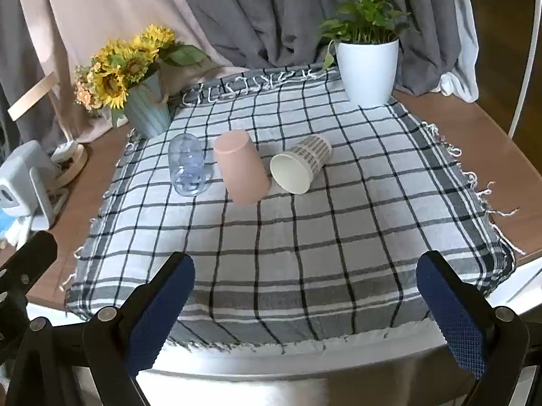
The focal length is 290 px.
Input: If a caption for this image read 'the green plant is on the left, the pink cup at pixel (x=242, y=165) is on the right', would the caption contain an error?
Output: yes
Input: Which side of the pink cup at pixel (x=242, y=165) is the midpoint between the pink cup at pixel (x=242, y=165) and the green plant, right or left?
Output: right
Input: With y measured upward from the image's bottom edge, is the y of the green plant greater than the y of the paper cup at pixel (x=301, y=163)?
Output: yes
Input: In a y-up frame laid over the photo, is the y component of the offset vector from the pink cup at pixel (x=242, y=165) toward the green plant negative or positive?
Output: positive
